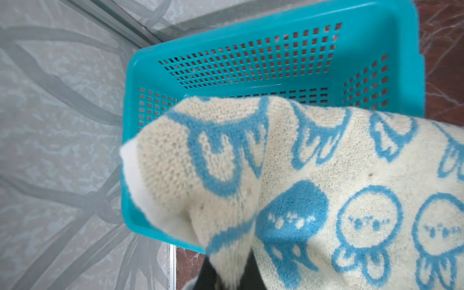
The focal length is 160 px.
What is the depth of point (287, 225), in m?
0.104
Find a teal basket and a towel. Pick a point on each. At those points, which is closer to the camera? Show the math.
Teal basket: at (334, 53), depth ≈ 20.6 cm
Towel: at (331, 188), depth ≈ 10.8 cm
Comparison: 10.8 < 20.6
Closer to the camera: towel
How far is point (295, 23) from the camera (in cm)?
17.6
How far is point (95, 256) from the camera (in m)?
0.267
